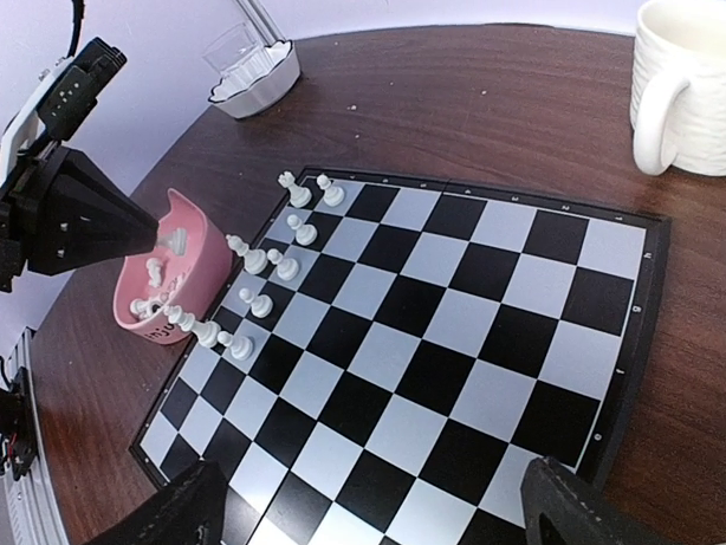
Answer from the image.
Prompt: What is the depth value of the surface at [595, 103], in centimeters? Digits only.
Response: 25.7

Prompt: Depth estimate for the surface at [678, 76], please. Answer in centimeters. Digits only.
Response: 14.5

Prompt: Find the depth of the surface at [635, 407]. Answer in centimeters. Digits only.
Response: 15.1

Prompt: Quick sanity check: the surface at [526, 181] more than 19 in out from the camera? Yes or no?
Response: No.

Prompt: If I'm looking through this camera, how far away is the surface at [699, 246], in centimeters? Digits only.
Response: 17.0

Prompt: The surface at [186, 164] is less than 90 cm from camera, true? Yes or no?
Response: Yes.

